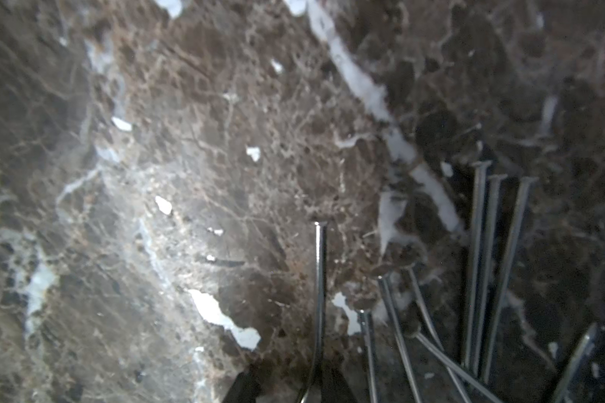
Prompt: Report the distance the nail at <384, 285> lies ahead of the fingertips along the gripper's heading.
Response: The nail at <384, 285>: 0.4 inches.

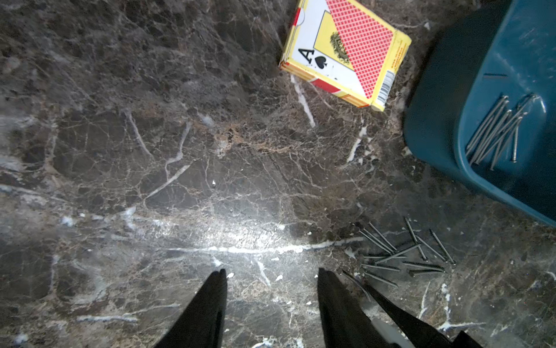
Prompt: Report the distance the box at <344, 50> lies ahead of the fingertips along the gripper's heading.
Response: The box at <344, 50>: 5.0 inches.

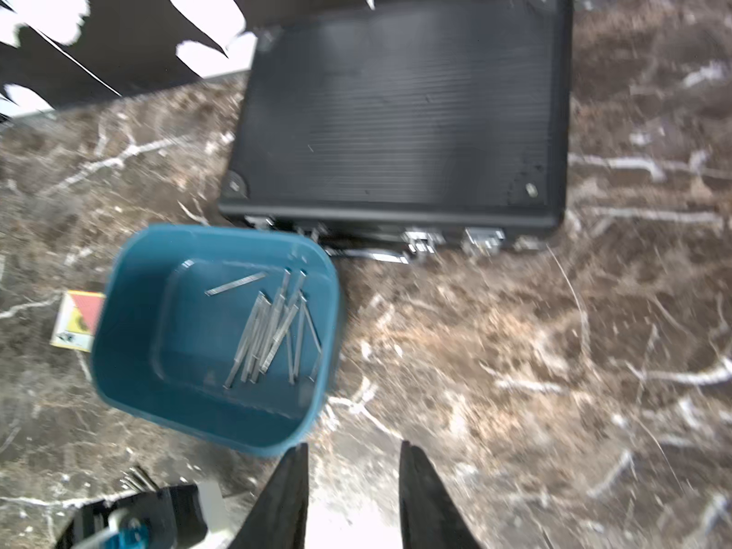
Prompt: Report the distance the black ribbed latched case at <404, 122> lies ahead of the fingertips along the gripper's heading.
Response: The black ribbed latched case at <404, 122>: 8.9 inches.

